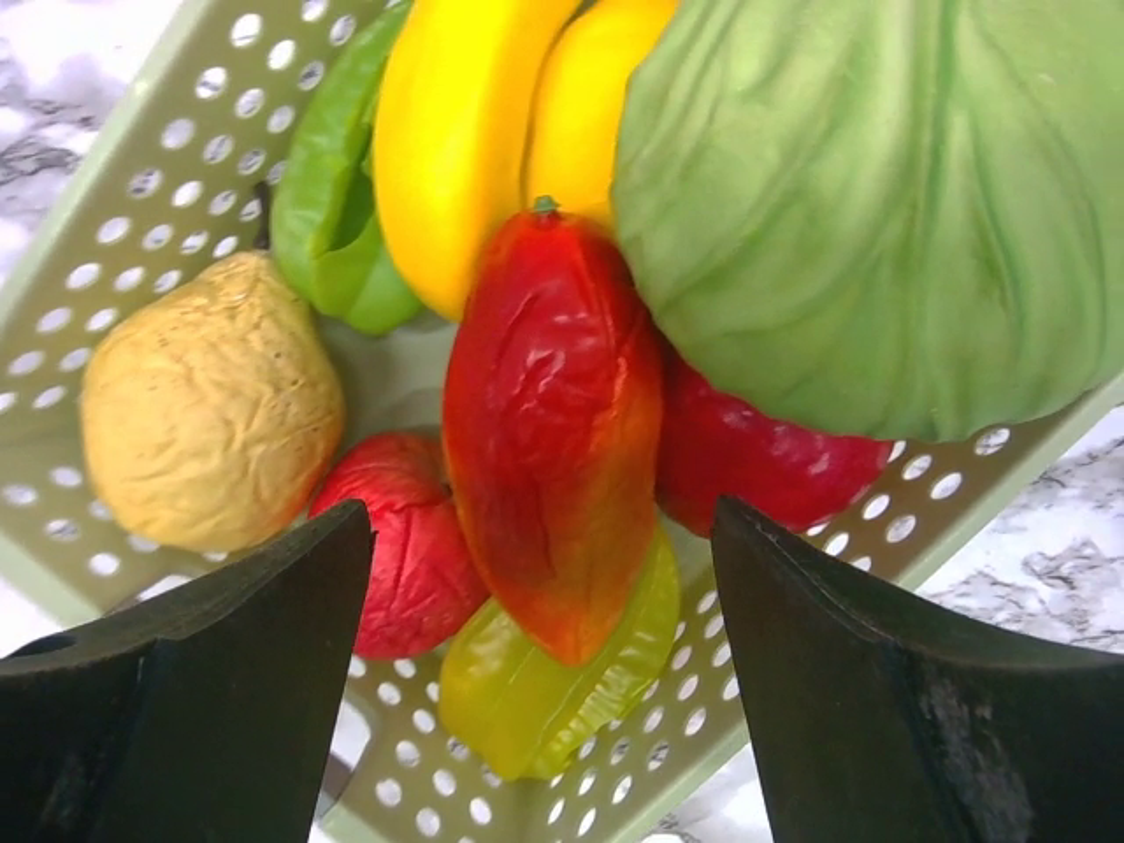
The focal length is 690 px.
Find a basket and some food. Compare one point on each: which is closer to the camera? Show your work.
Basket: pixel (158, 202), depth ~ 17.6 cm
Food: pixel (552, 408), depth ~ 14.2 cm
Depths: 14.2 < 17.6
Closer: food
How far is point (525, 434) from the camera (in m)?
0.145
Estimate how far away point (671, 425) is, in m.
0.173
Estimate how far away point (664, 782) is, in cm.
17.8
